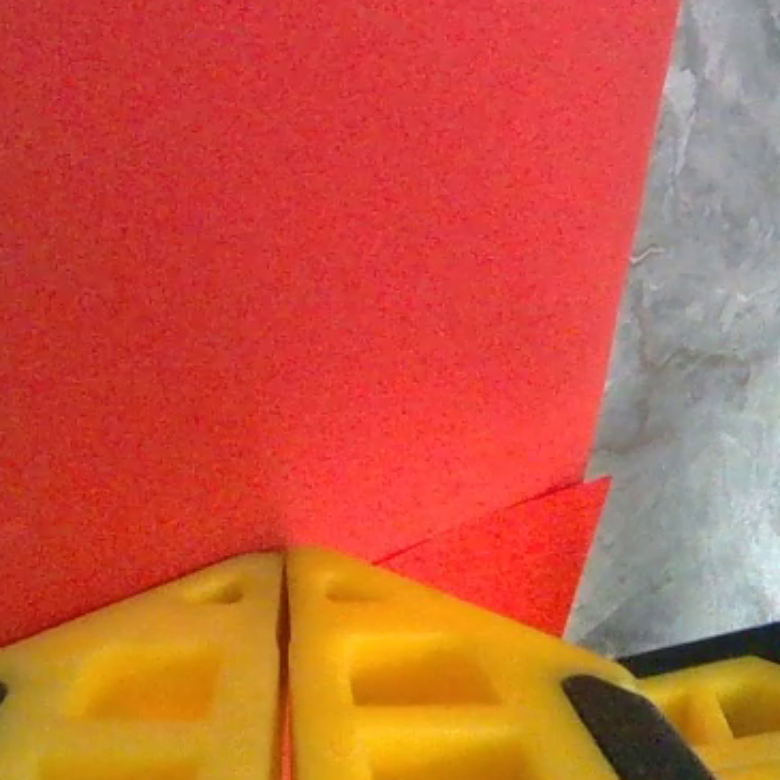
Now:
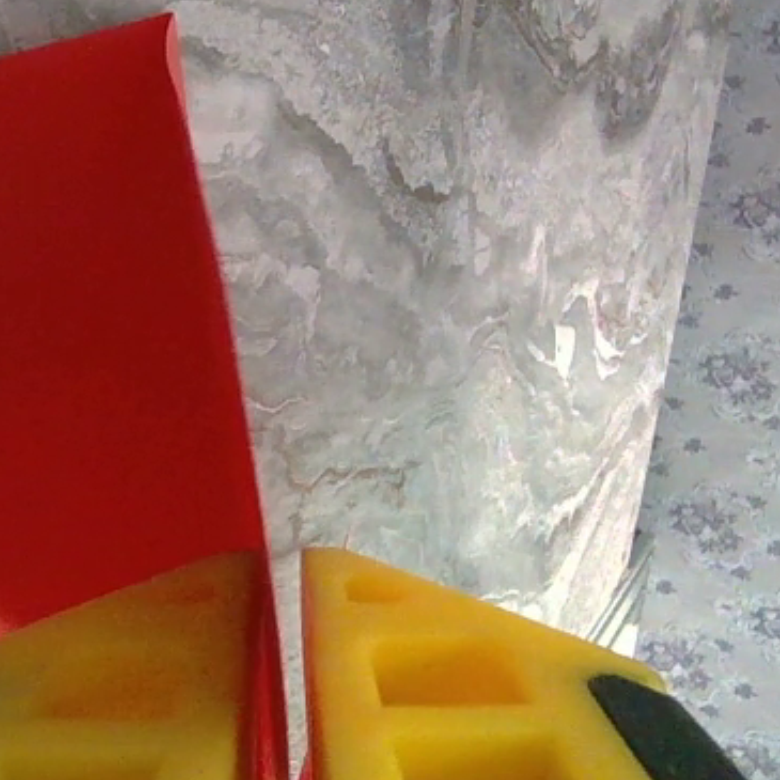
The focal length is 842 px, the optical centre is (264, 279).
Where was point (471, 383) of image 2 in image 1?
out of view
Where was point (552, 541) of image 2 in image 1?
out of view
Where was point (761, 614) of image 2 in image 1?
out of view
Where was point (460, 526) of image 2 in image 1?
out of view
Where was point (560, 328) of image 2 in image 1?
out of view
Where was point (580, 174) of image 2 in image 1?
out of view
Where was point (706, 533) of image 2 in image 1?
out of view
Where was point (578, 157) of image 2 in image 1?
out of view
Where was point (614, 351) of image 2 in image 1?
out of view
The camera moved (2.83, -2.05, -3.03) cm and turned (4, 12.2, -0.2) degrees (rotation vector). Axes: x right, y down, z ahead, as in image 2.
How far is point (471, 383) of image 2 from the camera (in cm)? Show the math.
In image 1: out of view, so can't triangulate
Estimated depth ≈ 26.2 cm
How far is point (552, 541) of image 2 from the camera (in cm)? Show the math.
In image 1: out of view, so can't triangulate
Estimated depth ≈ 38.5 cm
